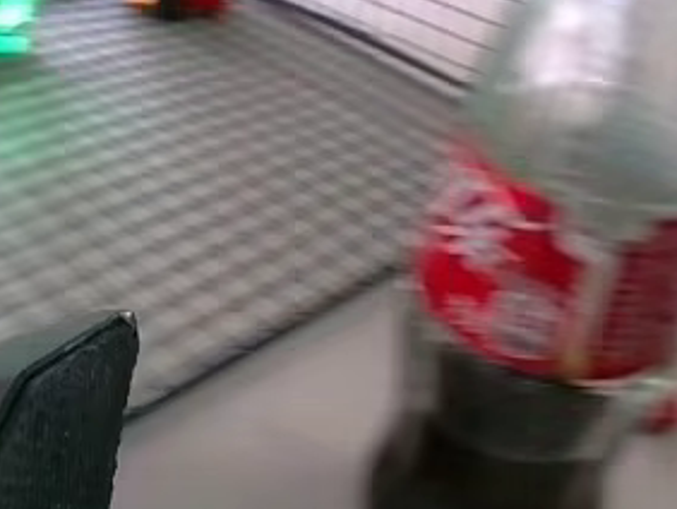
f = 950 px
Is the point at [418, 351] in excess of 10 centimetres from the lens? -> yes
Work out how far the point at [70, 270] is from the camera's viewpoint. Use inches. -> about 11.3 inches
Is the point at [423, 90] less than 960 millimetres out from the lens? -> yes
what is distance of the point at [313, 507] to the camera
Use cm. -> about 21.0 centimetres
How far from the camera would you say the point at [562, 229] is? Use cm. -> about 15.9 centimetres
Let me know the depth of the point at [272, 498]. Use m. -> about 0.210 metres
